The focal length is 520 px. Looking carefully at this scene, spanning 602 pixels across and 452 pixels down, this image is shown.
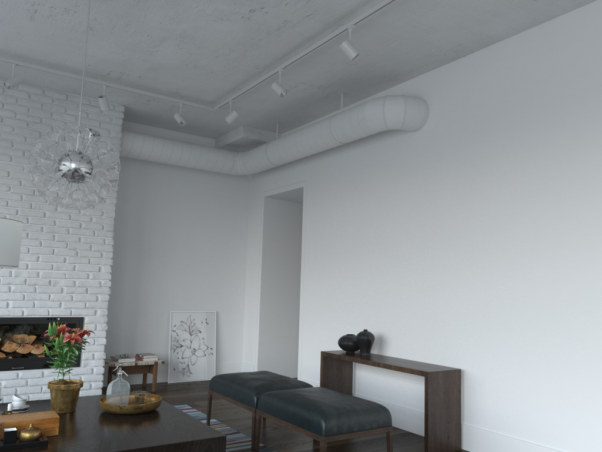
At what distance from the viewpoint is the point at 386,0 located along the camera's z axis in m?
3.53

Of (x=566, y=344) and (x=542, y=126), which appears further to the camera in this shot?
(x=542, y=126)

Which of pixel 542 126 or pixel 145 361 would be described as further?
pixel 145 361

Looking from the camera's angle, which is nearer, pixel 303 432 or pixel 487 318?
pixel 303 432

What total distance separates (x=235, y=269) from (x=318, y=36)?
3842 mm

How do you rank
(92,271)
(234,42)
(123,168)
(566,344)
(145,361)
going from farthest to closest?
1. (123,168)
2. (145,361)
3. (92,271)
4. (234,42)
5. (566,344)

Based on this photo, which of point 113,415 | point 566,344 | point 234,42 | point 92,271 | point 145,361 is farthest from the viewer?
point 145,361

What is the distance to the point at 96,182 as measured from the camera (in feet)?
10.7

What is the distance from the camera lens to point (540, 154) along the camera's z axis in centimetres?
379

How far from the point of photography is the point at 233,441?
4.08 metres

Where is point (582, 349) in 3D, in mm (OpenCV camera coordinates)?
(1845, 808, 3420)

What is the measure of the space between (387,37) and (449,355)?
2.63 metres

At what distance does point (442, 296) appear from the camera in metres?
4.41

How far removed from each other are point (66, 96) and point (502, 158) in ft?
14.6

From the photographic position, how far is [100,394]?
5.54m

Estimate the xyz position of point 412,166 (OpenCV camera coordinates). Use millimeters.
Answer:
(1040, -549, 4843)

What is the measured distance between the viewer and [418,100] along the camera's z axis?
186 inches

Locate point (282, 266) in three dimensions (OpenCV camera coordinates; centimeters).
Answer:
(-26, 55, 719)

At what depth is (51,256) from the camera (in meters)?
5.38

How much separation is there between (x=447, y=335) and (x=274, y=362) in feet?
10.6

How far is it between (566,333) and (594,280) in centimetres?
41

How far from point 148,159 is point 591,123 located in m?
4.69

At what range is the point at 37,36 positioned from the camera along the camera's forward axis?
14.2 ft
